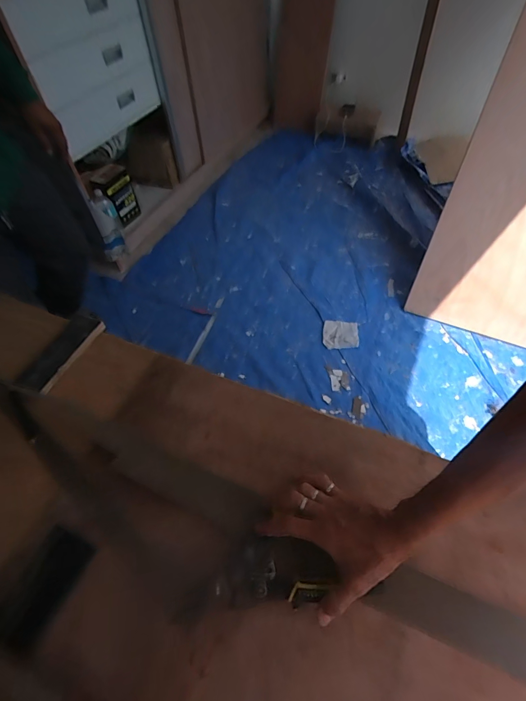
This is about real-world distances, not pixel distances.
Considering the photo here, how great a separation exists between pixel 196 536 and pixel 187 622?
8.6cm

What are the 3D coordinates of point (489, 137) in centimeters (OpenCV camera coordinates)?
(86.4, -81.4, 132.8)

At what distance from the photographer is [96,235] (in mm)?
1487

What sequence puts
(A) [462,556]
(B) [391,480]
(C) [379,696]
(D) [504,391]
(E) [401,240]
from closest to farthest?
1. (C) [379,696]
2. (A) [462,556]
3. (B) [391,480]
4. (D) [504,391]
5. (E) [401,240]

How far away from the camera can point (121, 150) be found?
5.563ft

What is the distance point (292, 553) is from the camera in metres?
0.41

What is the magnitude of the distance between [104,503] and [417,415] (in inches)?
41.19

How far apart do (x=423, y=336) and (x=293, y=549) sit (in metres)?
1.19

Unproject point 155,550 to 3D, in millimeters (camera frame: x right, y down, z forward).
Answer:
(-134, 250, 434)

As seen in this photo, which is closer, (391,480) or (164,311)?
(391,480)

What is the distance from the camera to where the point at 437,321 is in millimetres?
1441

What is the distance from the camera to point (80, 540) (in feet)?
1.49

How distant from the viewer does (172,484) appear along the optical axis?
0.49 meters

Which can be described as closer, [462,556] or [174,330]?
[462,556]

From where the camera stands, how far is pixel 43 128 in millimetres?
873

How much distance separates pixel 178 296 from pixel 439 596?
139.1 centimetres

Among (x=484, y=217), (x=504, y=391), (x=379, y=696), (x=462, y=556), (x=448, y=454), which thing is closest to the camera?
(x=379, y=696)

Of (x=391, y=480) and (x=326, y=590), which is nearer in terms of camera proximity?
(x=326, y=590)

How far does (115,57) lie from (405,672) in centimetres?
203.2

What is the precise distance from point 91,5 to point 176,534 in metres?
1.79

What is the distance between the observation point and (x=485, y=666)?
367 mm

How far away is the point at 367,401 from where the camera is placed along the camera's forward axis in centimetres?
123.4

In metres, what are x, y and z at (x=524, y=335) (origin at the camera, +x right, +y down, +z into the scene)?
(1.017, -0.059, 1.354)
